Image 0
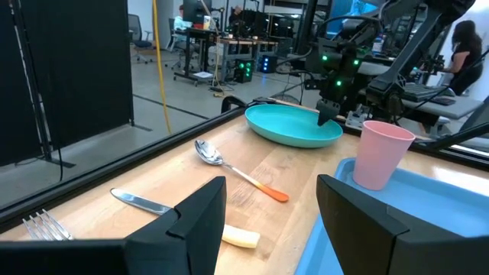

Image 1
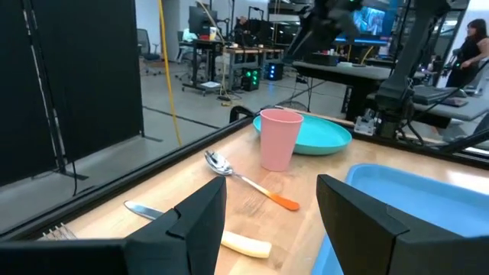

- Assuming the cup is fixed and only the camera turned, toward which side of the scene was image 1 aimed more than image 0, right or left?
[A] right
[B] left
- A
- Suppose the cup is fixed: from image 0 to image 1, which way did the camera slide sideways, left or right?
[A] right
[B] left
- A
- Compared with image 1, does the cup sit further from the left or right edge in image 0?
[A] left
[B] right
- A
